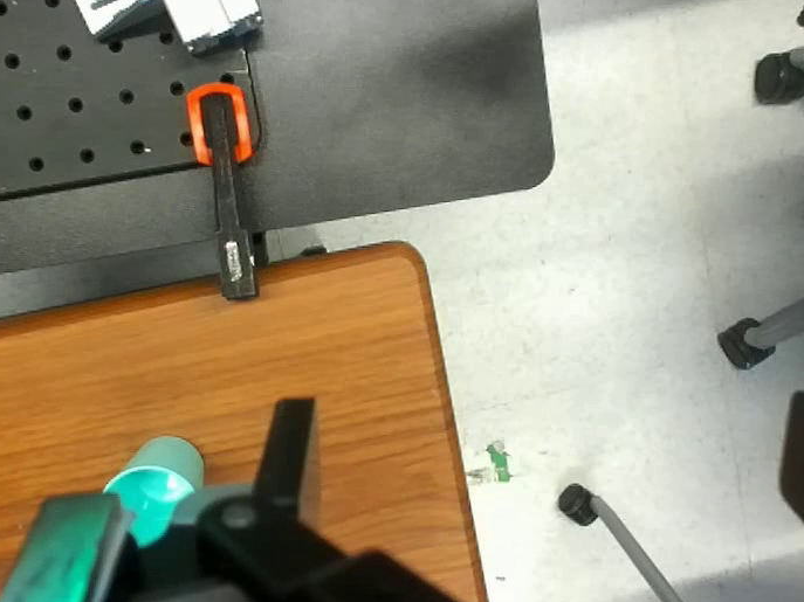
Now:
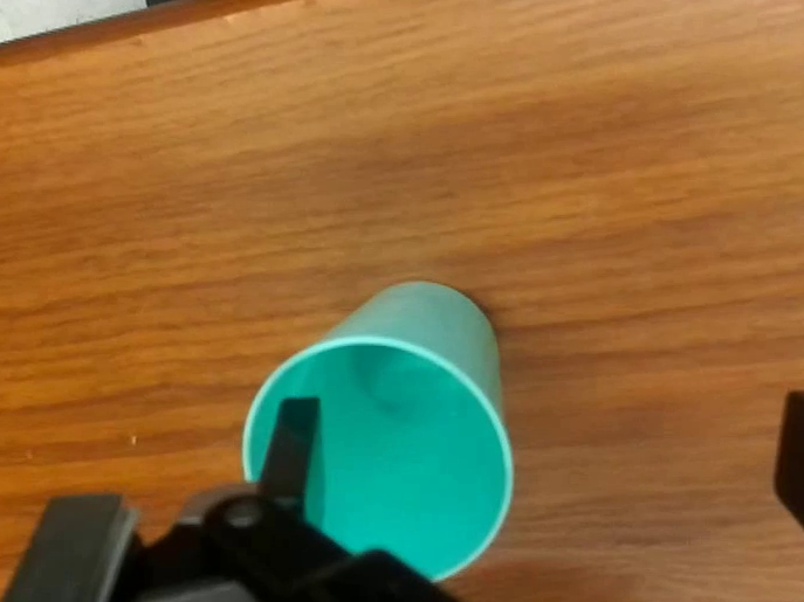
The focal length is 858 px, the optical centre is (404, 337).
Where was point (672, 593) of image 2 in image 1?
hidden
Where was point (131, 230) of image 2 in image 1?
[20, 422]
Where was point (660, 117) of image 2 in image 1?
[262, 362]
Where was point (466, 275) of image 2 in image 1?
[186, 431]
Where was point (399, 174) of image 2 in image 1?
[153, 389]
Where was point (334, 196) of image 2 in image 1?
[123, 400]
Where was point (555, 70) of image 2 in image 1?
[218, 345]
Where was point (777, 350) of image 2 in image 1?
[320, 453]
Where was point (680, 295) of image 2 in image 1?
hidden
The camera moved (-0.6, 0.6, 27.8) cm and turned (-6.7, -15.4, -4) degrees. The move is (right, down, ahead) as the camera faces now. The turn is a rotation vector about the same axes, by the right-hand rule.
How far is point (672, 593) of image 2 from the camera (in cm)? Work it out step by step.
Same point in image 1: hidden, so can't triangulate
Depth by eye ≈ 22.0 cm
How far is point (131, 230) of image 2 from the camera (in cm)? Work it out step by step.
Same point in image 1: (20, 422)
Lens distortion: small
Corrected for the turn = (20, 422) rotated by (6.7, 15.4, 4) degrees = (272, 301)
Shift in x = 272 - 131 = 141 px
Pixels from centre = 272 - 404 = -132 px
Depth = (focal length · move right - pixels from centre · move ahead) / shift = (858 · (-0.6) - (-132) · 27.8) / 141 = (-514.8 - (-3669.6)) / 141 = 3154.8 / 141 = 22.4 cm
